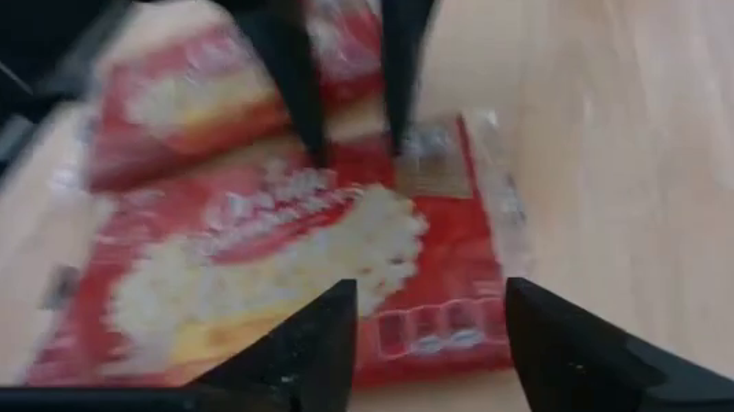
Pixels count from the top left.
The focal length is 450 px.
Q1. Depth of point <547, 271> from the viewer? Report lengths in centimeters. Leave out the unit.
A1. 14.0

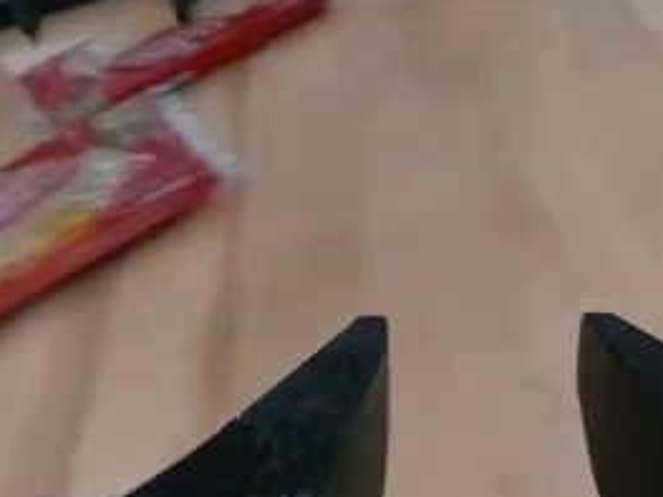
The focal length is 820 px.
Q2. Depth of point <185, 134> from the viewer? Report lengths in centimeters. Leave out the unit.
A2. 37.0

